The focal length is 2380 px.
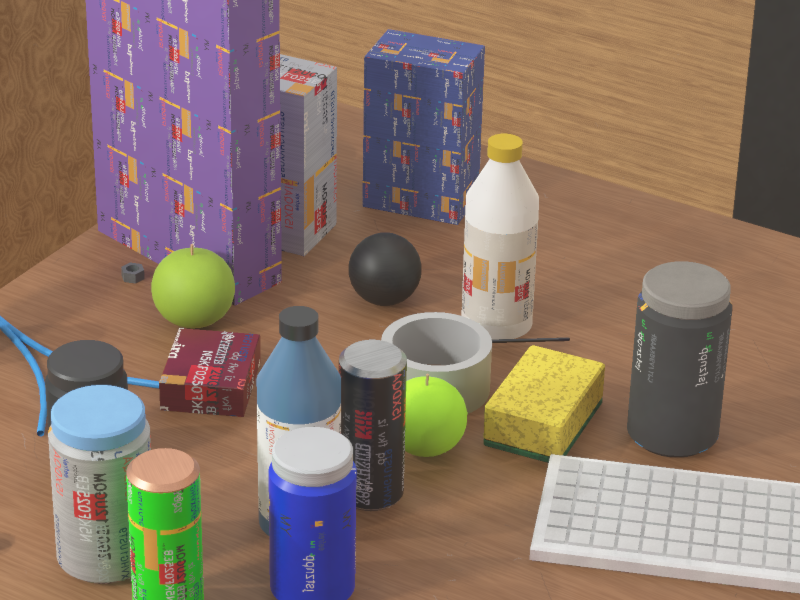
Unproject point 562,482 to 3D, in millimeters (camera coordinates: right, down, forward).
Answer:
(131, 147, 1913)

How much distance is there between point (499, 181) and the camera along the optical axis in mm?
2057

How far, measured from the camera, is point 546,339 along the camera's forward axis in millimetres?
2112

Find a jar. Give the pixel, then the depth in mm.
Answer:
(679, 359), 1918 mm

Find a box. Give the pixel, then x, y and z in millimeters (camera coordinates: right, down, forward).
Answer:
(422,125), at (21, -166, 2259)

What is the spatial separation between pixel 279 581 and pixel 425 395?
231 millimetres

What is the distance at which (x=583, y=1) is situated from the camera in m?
4.947

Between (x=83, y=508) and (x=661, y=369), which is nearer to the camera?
(x=83, y=508)

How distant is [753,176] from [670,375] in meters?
1.745

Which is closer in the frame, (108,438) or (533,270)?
(108,438)

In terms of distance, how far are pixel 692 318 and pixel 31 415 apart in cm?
56.2

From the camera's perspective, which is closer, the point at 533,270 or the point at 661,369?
the point at 661,369

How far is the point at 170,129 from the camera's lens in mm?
2134

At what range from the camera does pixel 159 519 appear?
1713mm

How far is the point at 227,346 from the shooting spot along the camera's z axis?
2.054m

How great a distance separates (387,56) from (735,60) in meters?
2.579

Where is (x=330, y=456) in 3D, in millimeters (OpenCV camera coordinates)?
(-51, 114, 1740)

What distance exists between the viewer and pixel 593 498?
74.63 inches

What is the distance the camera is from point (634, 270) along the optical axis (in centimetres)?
223.5
